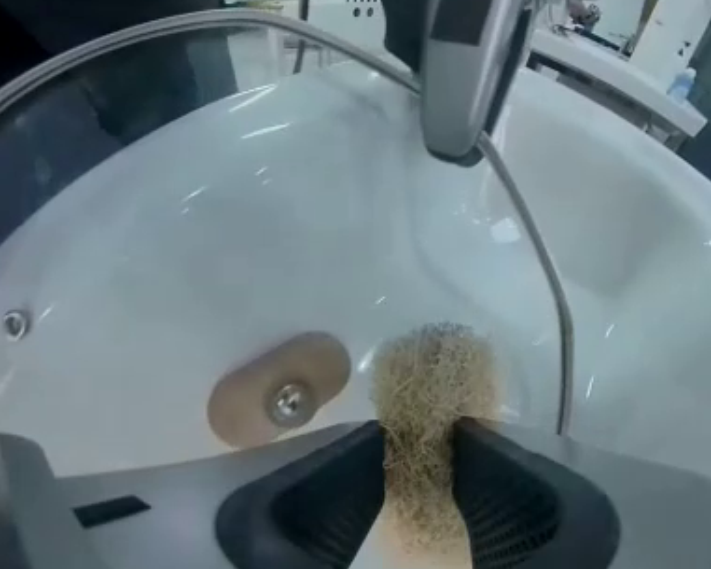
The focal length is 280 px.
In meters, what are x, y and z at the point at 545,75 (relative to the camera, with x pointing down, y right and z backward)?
(-0.574, 0.480, -0.534)

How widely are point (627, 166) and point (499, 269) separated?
0.14 meters

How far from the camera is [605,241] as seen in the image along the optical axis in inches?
6.74

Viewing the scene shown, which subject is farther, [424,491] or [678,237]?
[678,237]

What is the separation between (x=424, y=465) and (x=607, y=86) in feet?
2.82

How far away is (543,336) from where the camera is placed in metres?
0.17

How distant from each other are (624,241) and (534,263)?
7.9 centimetres

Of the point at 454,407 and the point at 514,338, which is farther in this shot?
the point at 514,338

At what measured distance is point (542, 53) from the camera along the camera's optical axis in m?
0.48

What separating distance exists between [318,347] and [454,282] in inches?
4.73

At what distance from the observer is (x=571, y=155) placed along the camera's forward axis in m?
0.17

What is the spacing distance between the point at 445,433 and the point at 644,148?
284mm

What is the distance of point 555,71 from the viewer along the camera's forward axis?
0.50 metres

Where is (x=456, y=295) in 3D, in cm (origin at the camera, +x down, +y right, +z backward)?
(0.9, 7.4, -20.0)

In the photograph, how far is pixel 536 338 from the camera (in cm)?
17.6

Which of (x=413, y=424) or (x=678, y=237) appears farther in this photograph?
(x=678, y=237)

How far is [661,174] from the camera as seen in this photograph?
0.429 feet

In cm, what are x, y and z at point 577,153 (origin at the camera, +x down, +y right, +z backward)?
(-10.5, 16.9, -16.4)

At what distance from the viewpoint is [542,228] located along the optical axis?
0.20 meters

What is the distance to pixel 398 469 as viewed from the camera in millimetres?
95

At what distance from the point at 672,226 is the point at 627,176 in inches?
2.13
